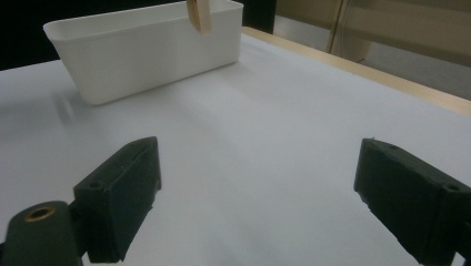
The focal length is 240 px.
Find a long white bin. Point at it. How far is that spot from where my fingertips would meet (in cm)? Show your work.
Where the fingertips would meet: at (254, 151), depth ≈ 11.2 cm
Long white bin: at (130, 51), depth ≈ 32.4 cm
Forward = object depth − fingertip depth = 32.4 − 11.2 = 21.2 cm
Right of the fingertips ≈ -15.0 cm
Down from the fingertips ≈ -12.0 cm
Total distance = √(forward² + right² + down²) = √(21.2² + (-15.0)² + (-12.0)²) = 28.6 cm
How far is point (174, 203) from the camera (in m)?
0.216
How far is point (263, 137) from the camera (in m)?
0.283
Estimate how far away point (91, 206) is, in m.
0.062
